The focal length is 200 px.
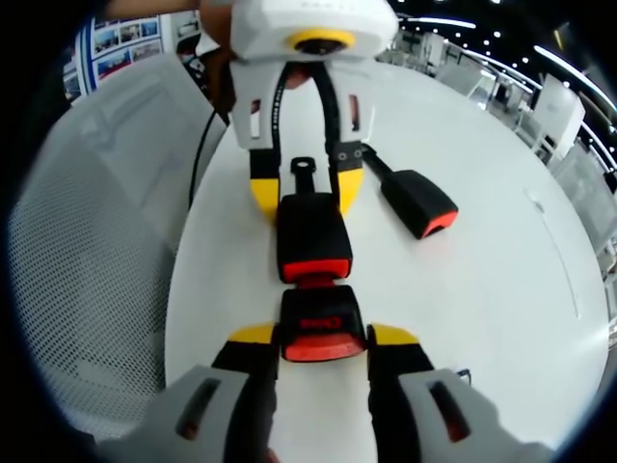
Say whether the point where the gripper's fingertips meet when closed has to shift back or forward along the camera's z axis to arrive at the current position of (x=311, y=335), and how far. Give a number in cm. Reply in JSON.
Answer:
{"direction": "back", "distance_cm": 2.1}

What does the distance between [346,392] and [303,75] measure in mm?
228

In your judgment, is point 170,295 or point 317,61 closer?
point 317,61

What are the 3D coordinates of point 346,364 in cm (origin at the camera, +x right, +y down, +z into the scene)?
(2.1, 8.6, 11.7)

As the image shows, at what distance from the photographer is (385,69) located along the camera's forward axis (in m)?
0.817

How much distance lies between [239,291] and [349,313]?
84 millimetres

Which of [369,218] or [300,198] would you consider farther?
[369,218]

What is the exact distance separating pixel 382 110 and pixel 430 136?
120 millimetres

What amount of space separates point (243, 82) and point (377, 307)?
0.590 ft

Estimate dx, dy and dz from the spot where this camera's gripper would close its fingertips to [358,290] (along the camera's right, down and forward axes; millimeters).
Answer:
(28, -21, 22)

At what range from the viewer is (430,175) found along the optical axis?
233 mm

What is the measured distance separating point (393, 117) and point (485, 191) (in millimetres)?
230

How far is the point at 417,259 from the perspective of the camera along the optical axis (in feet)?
0.534

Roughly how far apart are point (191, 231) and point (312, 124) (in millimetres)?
242

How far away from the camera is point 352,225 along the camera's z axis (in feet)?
0.595

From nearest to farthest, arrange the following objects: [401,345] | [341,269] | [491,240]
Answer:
[401,345], [341,269], [491,240]

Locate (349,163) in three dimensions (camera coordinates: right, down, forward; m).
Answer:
(0.026, -0.055, 0.145)

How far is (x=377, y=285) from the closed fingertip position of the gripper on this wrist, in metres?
0.055

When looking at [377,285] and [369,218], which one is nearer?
[377,285]

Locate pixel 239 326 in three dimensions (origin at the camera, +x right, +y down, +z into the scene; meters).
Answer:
(-0.054, 0.065, 0.129)

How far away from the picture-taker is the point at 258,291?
0.475 ft

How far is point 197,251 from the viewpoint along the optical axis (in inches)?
6.35

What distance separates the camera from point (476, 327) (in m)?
0.124

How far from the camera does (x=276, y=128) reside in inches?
4.94

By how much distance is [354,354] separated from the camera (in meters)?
0.105

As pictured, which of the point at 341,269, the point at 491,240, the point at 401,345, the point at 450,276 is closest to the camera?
the point at 401,345

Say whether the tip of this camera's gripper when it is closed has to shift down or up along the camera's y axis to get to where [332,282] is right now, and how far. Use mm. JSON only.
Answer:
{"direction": "up", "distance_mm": 32}
